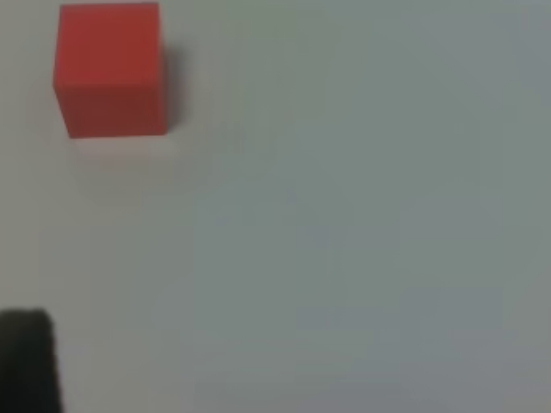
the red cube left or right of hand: Left
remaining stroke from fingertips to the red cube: 25.8 centimeters
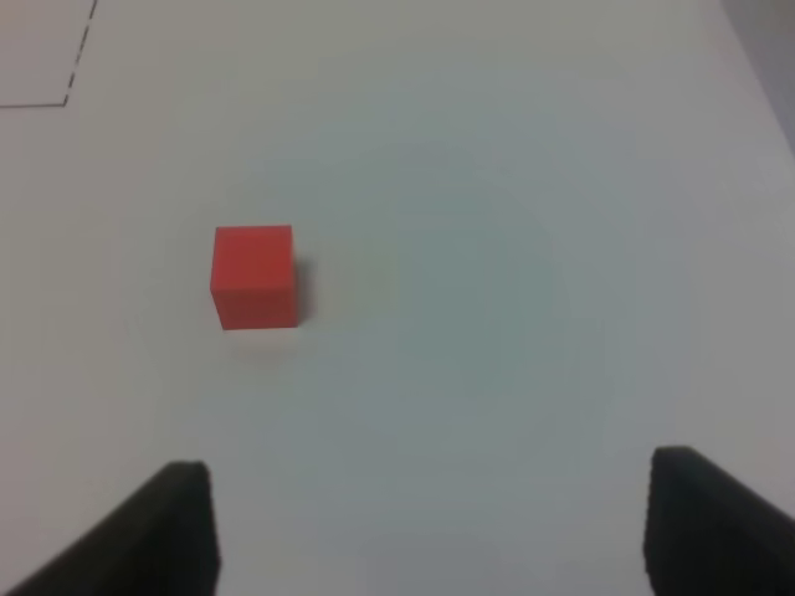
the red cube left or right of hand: Left
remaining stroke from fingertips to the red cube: 25.5 centimeters
